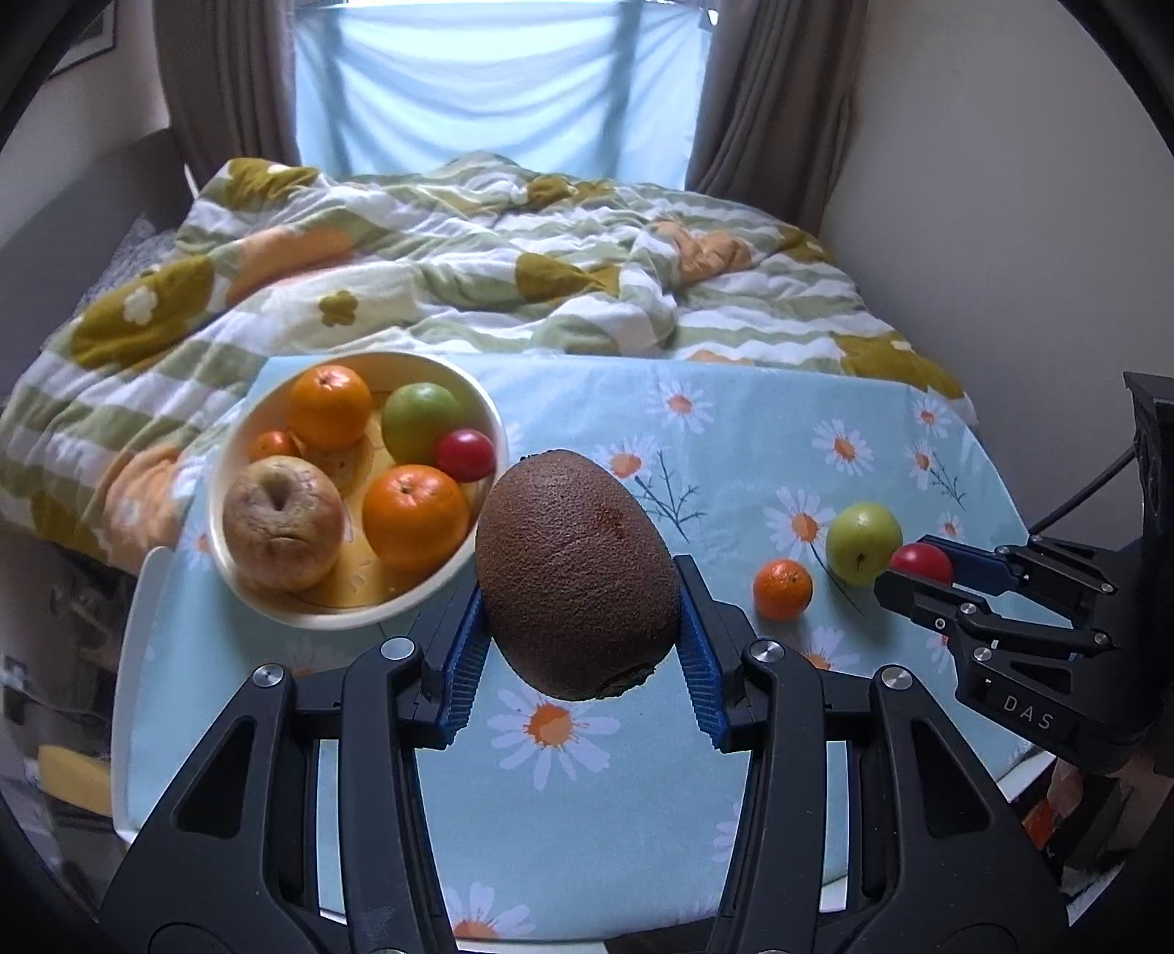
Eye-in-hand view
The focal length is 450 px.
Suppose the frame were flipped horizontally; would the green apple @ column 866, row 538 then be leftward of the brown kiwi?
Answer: Yes
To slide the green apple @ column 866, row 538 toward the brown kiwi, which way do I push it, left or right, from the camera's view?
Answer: Left
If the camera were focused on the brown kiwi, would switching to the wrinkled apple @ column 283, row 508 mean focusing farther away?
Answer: Yes
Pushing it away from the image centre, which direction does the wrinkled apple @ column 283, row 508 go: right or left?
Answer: Left
